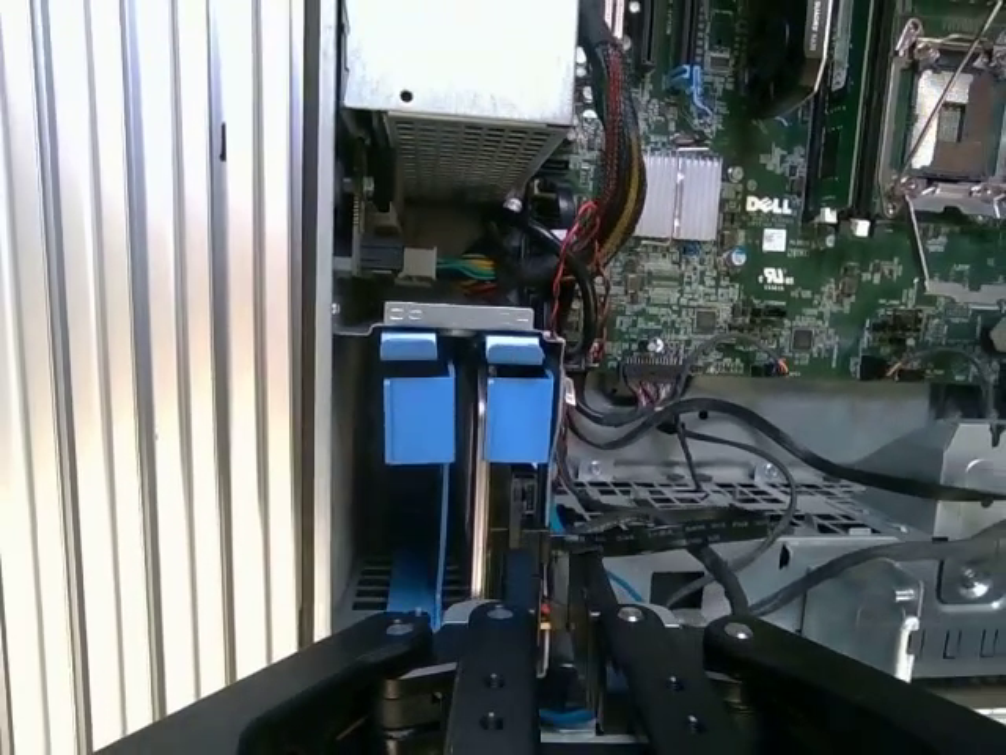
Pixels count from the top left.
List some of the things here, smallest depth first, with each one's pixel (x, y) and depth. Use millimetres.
- silver heatsink: [472, 98], 167 mm
- black cable: [536, 232], 242 mm
- black cable: [577, 268], 244 mm
- black cable: [785, 522], 271 mm
- silver heatsink: [684, 186], 317 mm
- black cable: [712, 342], 333 mm
- green motherboard: [819, 274], 340 mm

